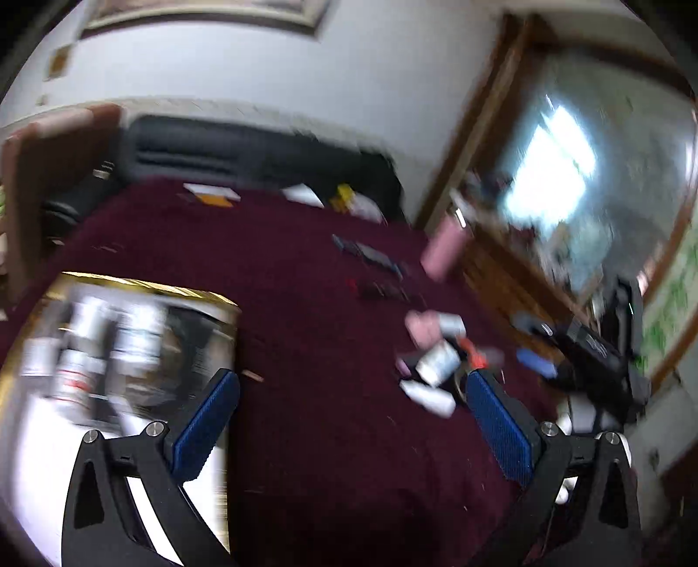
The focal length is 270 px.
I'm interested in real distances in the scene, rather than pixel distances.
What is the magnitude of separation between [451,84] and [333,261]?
1790 millimetres

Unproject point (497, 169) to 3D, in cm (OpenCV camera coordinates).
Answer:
(88.6, -75.8, 130.4)

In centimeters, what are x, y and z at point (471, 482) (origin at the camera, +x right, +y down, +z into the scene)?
(13.5, 20.7, 22.1)

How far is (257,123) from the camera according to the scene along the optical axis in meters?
1.30

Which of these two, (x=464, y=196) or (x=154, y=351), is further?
(x=464, y=196)

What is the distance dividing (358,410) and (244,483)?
0.14 metres

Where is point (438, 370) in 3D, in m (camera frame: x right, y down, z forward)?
(0.110, 0.094, 0.316)

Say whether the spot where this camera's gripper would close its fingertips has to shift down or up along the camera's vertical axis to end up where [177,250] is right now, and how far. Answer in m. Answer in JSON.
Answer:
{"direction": "up", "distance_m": 0.105}

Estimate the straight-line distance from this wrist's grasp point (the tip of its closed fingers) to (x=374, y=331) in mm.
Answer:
250

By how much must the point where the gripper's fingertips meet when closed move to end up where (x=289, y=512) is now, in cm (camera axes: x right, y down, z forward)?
(-4.8, 13.6, 2.5)

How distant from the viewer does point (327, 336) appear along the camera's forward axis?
336 mm

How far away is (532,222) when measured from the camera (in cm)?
108.4

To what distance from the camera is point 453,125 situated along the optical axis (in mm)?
1556

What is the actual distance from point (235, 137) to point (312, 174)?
19.09 inches

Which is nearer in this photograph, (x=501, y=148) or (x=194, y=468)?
(x=194, y=468)

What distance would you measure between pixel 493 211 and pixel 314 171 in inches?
40.15

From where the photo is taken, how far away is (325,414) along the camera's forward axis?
246 mm

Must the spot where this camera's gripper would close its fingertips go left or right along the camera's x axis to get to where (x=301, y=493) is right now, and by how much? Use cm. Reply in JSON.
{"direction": "left", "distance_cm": 4.0}

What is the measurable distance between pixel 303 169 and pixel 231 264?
118.4 centimetres

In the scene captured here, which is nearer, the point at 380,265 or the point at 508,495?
the point at 508,495

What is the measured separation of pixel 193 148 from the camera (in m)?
1.07

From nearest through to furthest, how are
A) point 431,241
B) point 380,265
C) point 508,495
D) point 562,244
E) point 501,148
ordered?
point 508,495 → point 380,265 → point 431,241 → point 562,244 → point 501,148

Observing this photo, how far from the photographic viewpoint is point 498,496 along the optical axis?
0.21 m

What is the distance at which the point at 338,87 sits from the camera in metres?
1.27

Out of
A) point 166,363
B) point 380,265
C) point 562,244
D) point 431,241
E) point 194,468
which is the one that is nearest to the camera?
point 194,468

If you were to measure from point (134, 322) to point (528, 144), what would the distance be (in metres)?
1.78

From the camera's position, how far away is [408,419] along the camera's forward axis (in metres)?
0.27
